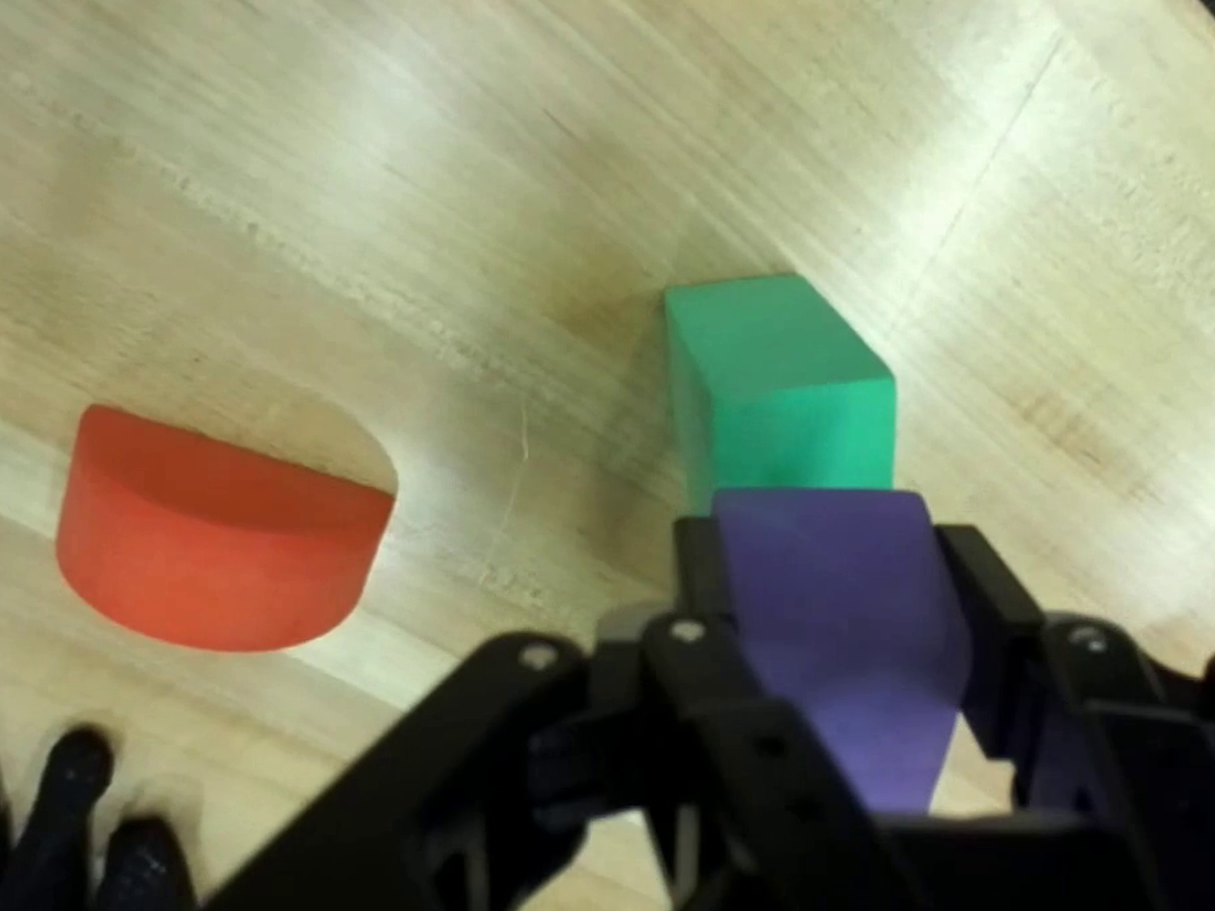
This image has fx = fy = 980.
Query: Two claims: the green block seen at (778, 378) is to the left of the red half-round block seen at (220, 538), or the green block seen at (778, 378) is to the right of the red half-round block seen at (220, 538), from the camera's view. Which direction appears in the true claim: left or right?
Result: right
Query: If the photo were flipped upside down, which of the green block seen at (778, 378) or the purple block seen at (854, 642) would end up nearer the top edge?
Result: the purple block
Query: If a tool sweeps the green block seen at (778, 378) rightward in the camera image, does the green block seen at (778, 378) get closer to the red half-round block seen at (220, 538)?
Result: no
Query: Which direction, left or right, would you tug the purple block seen at (854, 642) to get it farther from the middle of the image?
Result: right
Query: If objects in the photo were listed from top to bottom, which of the red half-round block seen at (220, 538) or the green block seen at (778, 378) would come earlier?
Result: the green block
Query: Would panning the wrist camera slightly left bring the purple block seen at (854, 642) nearer the image centre?
Result: no
